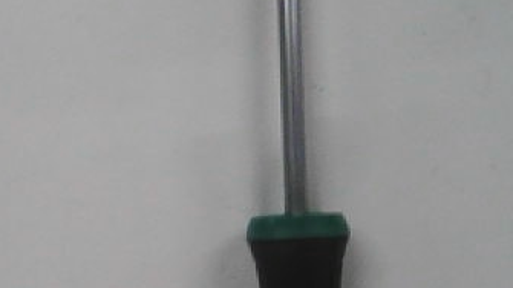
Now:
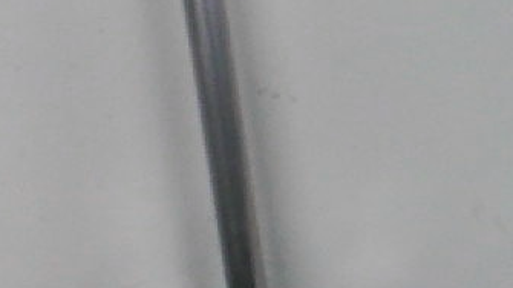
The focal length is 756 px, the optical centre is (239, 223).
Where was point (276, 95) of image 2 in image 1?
[336, 95]
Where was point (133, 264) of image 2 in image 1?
[239, 188]
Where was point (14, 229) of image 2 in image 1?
[171, 159]
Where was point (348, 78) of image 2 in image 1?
[380, 89]
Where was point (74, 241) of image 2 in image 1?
[205, 170]
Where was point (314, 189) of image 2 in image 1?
[354, 153]
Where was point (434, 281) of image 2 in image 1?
[422, 217]
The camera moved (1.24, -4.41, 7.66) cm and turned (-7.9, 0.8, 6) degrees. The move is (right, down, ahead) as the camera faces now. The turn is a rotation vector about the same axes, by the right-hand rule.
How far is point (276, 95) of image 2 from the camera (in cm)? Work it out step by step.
In image 1: (336, 95)
Lens distortion: small
Corrected for the turn = (336, 95) rotated by (7.9, -0.8, -6) degrees = (309, -24)
Disparity in y = -24 - 95 = -119 px
Pixels from centre = -24 - 223 = -247 px
Depth = (focal length * move down - pixels from centre * move ahead) / disparity = (756 * (-4.41) - (-247) * 7.66) / (-119) = (-3333.96 - (-1892.02)) / (-119) = -1441.94 / (-119) = 12.1 cm
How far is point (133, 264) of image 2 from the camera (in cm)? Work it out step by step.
In image 1: (239, 188)
Lens distortion: small
Corrected for the turn = (239, 188) rotated by (7.9, -0.8, -6) degrees = (219, 83)
Disparity in y = 83 - 264 = -181 px
Pixels from centre = 83 - 223 = -140 px
Depth = (focal length * move down - pixels from centre * move ahead) / disparity = (756 * (-4.41) - (-140) * 7.66) / (-181) = (-3333.96 - (-1072.4)) / (-181) = -2261.56 / (-181) = 12.5 cm
